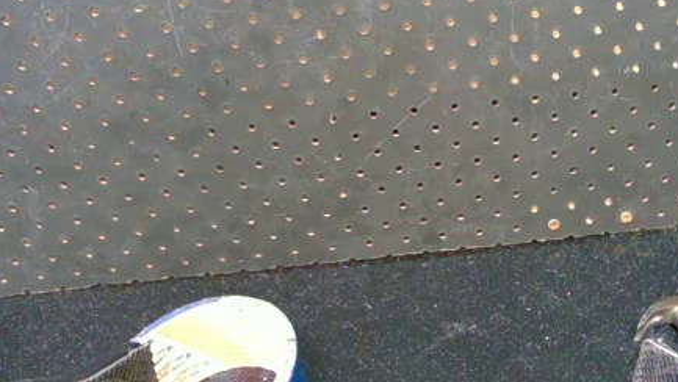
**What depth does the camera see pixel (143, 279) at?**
38.2 centimetres

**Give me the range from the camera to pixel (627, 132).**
30.8 centimetres

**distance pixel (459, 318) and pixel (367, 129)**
12.9 centimetres

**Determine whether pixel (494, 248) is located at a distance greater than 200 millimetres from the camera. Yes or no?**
Yes

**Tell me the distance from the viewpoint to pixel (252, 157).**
33.8 centimetres

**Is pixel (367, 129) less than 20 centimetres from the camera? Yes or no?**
No

